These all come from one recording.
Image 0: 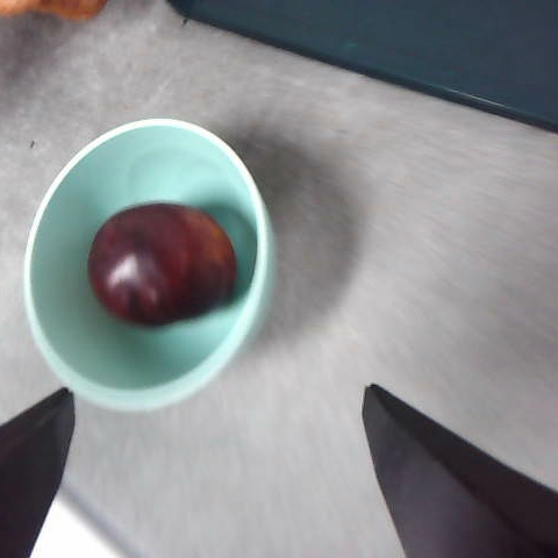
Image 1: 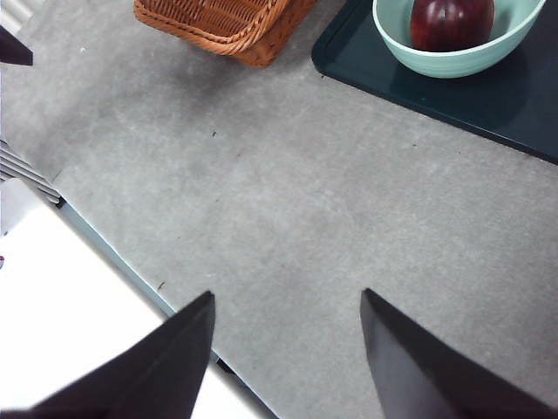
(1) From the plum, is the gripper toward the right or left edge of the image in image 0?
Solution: right
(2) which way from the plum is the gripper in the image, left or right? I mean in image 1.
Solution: left
